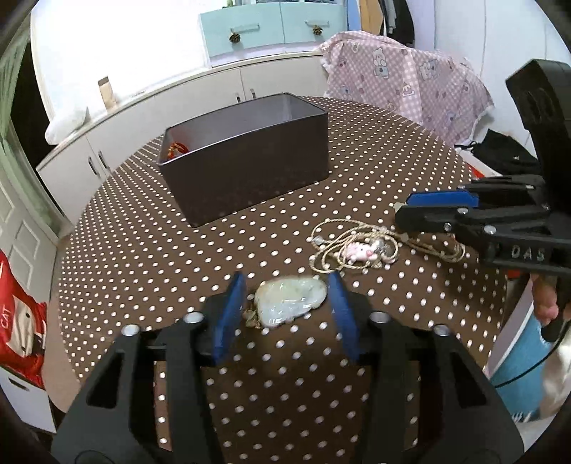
The 3D distance between the point at 281,292 and the pale green jade pendant at pixel 291,302 comes to 0.3in.
The 3D distance between the point at 178,71 and the point at 139,237 comes to 51.2in.
The 3D distance between the point at 171,272 and the point at 220,85 comes to 34.7in.
The 3D distance between the point at 250,210 and the point at 342,260 comes to 3.6in.
The distance between the camera and the pale green jade pendant at pixel 291,302 comes out to 4.7in.
